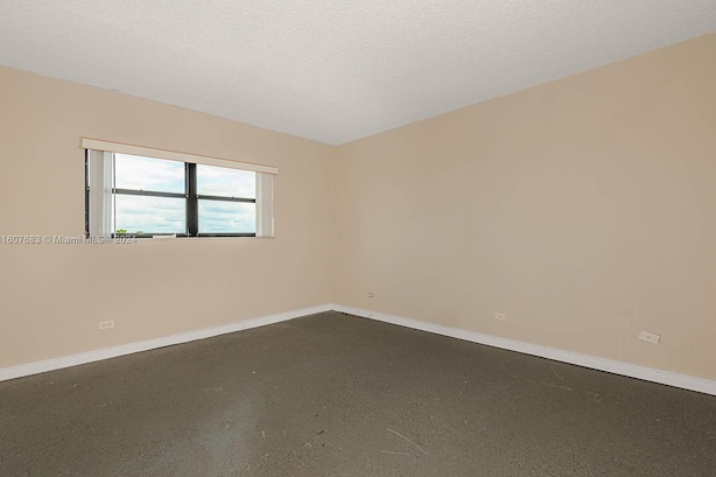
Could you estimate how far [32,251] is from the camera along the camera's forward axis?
286 cm

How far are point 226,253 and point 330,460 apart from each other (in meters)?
2.99

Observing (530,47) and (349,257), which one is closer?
(530,47)

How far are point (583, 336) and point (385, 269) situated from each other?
7.97ft

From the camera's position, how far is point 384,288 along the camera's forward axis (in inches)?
181

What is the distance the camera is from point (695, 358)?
244 centimetres

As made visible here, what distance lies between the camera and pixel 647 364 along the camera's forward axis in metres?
2.62

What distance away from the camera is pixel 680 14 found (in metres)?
2.17

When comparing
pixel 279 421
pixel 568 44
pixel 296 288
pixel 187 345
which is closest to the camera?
pixel 279 421

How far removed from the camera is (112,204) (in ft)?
10.6

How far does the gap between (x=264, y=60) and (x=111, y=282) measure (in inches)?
105

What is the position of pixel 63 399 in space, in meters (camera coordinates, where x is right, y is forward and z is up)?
(-2.21, 2.38, -1.21)

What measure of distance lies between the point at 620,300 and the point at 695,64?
194 centimetres

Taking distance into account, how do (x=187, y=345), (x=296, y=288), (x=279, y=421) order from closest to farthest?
(x=279, y=421) < (x=187, y=345) < (x=296, y=288)

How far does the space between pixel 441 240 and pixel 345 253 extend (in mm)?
1738

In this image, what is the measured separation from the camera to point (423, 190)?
415cm

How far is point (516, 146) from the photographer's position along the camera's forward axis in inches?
132

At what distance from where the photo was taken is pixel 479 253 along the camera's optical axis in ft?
11.8

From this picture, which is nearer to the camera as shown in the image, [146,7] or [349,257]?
[146,7]

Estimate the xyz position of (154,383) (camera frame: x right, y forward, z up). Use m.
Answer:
(-1.69, 2.63, -1.20)

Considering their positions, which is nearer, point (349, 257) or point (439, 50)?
point (439, 50)

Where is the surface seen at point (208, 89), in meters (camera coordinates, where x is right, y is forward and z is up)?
(-1.53, 3.26, 1.53)

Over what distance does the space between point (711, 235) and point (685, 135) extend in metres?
0.80
